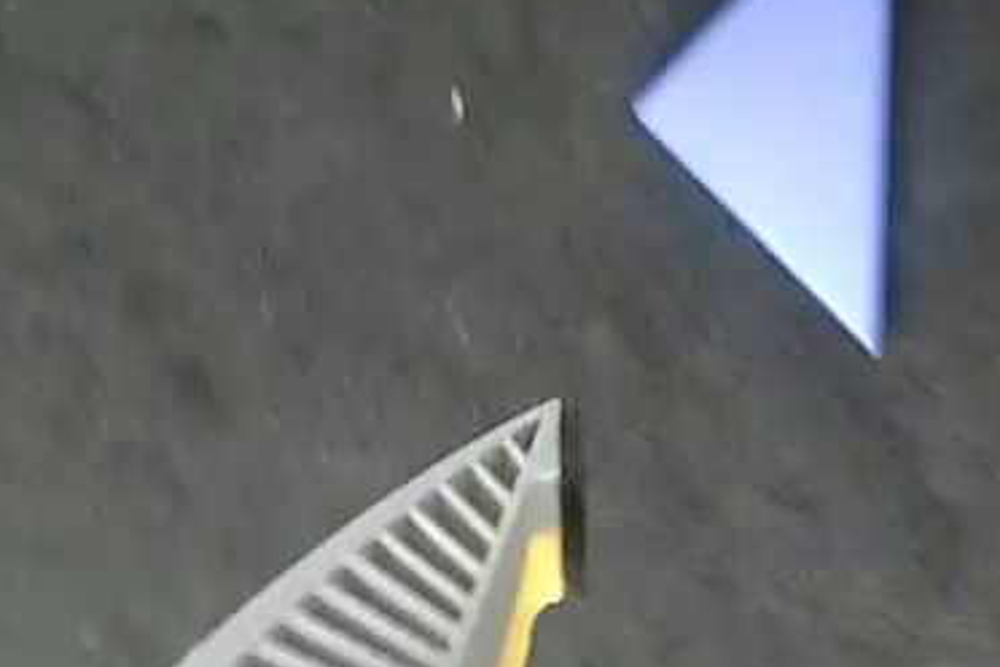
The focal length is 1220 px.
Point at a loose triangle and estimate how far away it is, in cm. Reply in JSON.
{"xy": [802, 133], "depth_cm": 16.6}
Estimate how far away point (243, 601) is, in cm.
20.5
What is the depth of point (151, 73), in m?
0.185
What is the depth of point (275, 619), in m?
0.096
